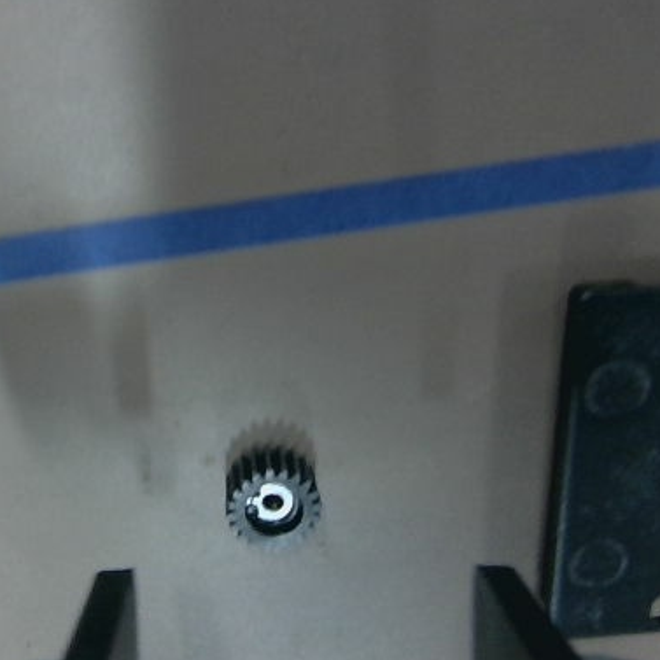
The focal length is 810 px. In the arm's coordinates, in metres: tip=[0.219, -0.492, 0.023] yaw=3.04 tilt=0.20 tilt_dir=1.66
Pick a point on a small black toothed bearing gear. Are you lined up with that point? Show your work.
Small black toothed bearing gear: at (272, 478)
Going straight down, the gripper lands at: (288, 524)
Gap right in the picture ≈ -0.003 m
Gap up in the picture ≈ 0.013 m
Picture right, in the arm's axes = (cos(yaw), sin(yaw)) = (cos(3.04), sin(3.04)) = (-0.995, 0.101)
Picture up, in the arm's axes = (-sin(yaw), cos(yaw)) = (-0.101, -0.995)
Move = gap right * picture right + gap up * picture up = -0.003 * (-0.995, 0.101) + 0.013 * (-0.101, -0.995) = (0.002, -0.013) m
Target = tip + move = (0.219, -0.492) + (0.002, -0.013) = (0.221, -0.505) m
Distance to move = sqrt(0.002^2 + (-0.013)^2) = 0.013 m
Lined up (within 0.02 m)? 0.013 < 0.02, so yes
